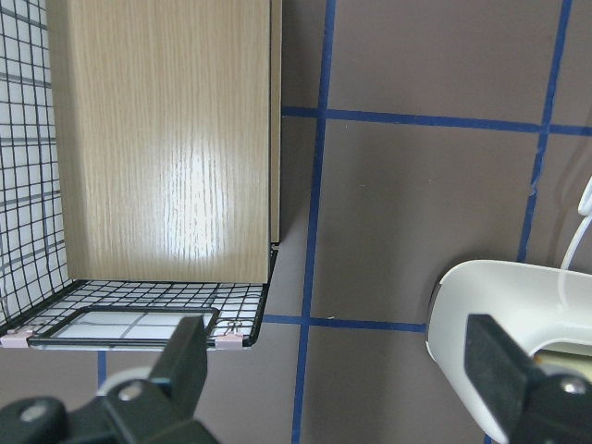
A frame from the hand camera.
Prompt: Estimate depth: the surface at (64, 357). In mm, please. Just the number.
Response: 496

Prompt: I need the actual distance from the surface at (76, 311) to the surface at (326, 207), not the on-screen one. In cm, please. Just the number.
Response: 26.4

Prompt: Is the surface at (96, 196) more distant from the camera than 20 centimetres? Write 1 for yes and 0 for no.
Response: 1

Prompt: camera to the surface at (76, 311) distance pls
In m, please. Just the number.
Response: 0.370

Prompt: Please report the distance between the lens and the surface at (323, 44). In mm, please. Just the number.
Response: 456

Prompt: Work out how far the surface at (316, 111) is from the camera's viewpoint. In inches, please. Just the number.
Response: 18.2

